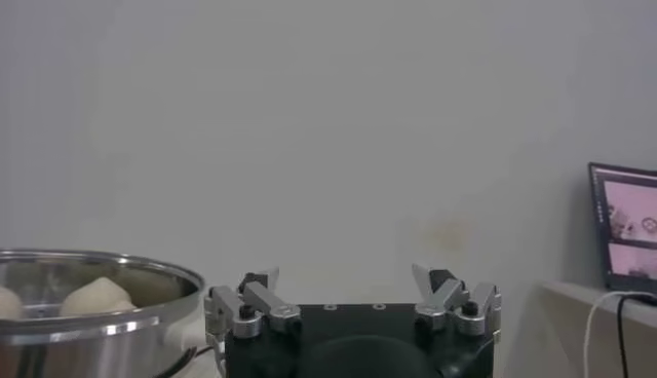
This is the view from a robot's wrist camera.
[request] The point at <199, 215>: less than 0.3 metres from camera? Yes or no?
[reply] No.
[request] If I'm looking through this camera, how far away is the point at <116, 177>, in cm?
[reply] 73.3 centimetres.
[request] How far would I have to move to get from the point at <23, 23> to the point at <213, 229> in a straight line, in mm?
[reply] 621 millimetres.
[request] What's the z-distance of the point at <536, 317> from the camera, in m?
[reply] 0.712 metres.
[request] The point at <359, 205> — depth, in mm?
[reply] 738 millimetres.
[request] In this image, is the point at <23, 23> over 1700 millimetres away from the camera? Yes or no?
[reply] No.
